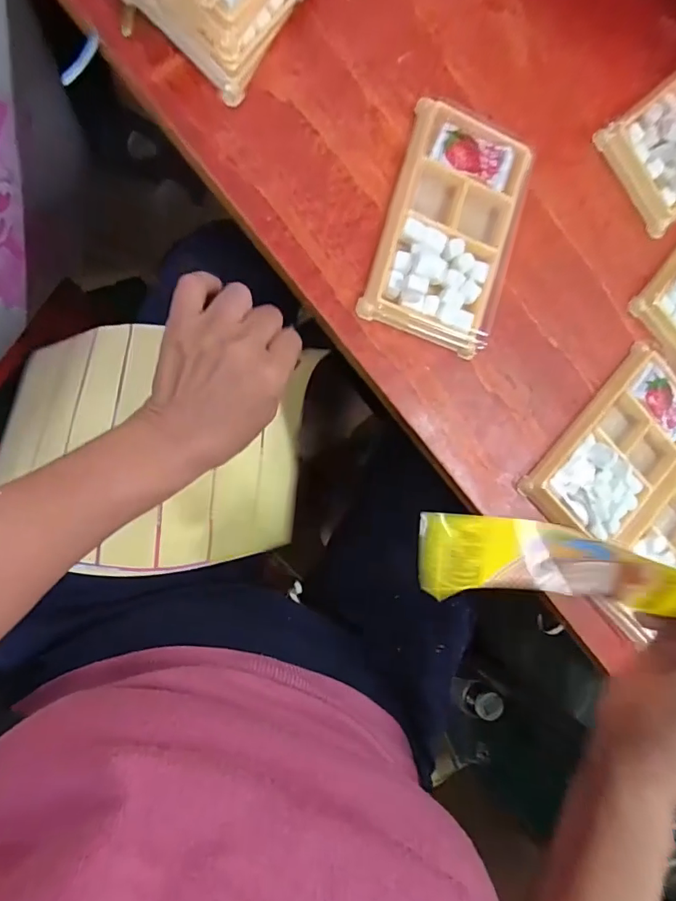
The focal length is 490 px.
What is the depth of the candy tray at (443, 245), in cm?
30.3
